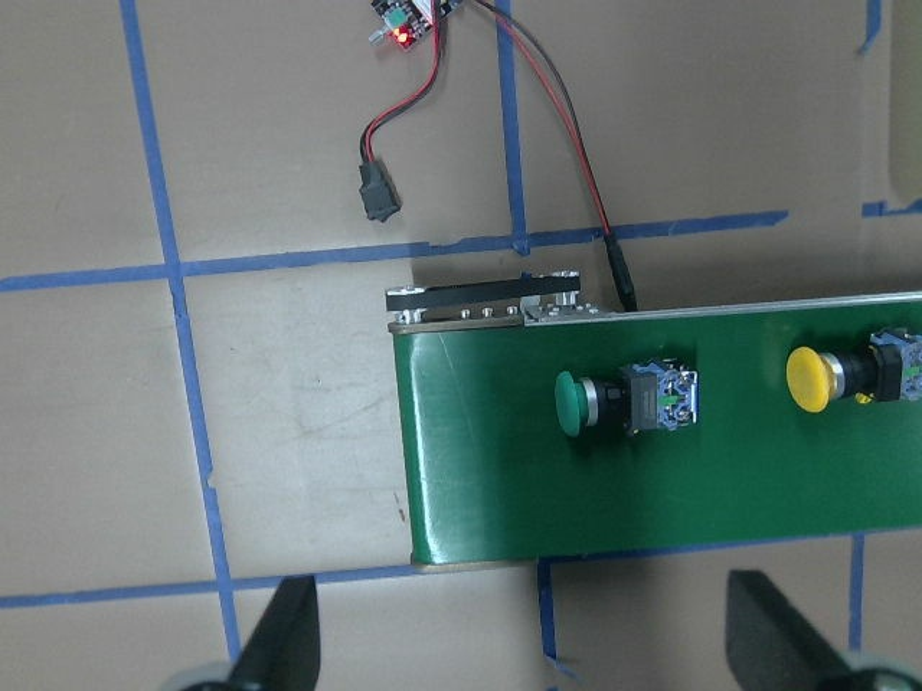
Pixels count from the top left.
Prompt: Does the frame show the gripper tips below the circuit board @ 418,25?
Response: yes

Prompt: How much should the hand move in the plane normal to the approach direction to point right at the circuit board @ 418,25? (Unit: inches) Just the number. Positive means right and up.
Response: [-1.8, 9.2]

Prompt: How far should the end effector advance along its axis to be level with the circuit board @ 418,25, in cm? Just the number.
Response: 29.6

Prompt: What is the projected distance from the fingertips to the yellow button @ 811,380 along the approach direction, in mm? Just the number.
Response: 229

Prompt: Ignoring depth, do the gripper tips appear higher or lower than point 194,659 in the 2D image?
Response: higher

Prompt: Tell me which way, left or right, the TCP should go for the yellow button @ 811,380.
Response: right

